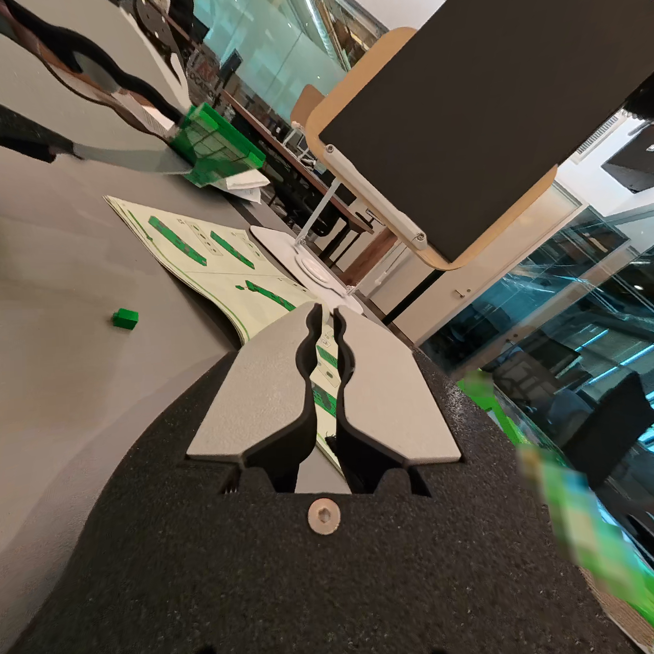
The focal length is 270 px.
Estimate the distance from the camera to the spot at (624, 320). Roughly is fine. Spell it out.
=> Four hundred sixty-six centimetres.
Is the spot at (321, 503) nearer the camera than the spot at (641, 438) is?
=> Yes.
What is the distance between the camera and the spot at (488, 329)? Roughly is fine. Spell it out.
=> Three hundred seventy-one centimetres.
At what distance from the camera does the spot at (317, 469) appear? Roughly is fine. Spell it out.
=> Nineteen centimetres.
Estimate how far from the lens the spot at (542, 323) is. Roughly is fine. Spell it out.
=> Three hundred thirty-nine centimetres.
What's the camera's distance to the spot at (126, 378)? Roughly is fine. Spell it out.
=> Fourteen centimetres.
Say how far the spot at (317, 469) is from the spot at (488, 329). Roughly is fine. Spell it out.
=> Four hundred fourteen centimetres.
